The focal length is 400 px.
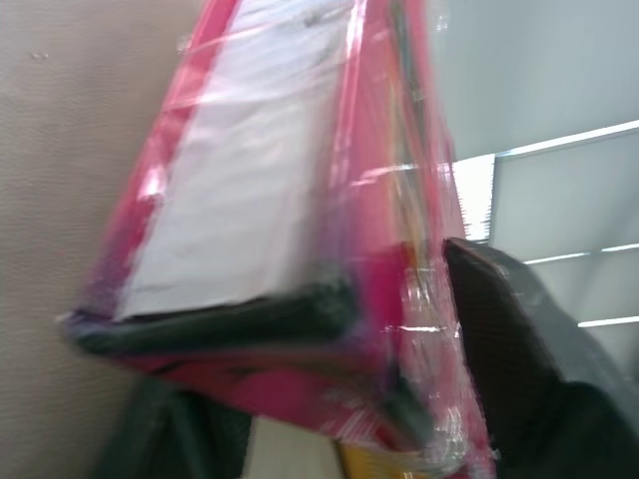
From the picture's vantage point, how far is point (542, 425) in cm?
6.2

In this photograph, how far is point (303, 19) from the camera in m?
0.10

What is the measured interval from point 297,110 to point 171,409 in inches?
2.38

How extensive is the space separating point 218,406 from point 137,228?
36 mm

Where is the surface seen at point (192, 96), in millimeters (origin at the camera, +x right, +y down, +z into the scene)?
(-31, -35, 94)

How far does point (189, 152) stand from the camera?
3.24 inches

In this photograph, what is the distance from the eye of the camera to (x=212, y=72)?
98mm

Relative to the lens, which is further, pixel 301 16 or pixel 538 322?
pixel 301 16

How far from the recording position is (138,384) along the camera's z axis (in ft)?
0.22

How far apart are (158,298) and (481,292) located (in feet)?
0.19

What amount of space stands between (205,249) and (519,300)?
54 millimetres

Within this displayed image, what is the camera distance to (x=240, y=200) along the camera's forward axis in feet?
0.23

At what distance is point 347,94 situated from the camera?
3.14 inches

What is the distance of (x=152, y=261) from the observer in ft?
0.22

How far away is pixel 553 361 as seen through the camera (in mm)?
60

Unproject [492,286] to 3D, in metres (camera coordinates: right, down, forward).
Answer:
(0.032, 0.009, 0.073)

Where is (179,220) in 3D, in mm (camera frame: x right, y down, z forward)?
(-26, -4, 72)

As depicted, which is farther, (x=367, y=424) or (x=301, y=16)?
(x=301, y=16)

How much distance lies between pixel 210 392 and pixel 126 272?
2.5 cm

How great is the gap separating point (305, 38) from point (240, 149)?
3.8 centimetres
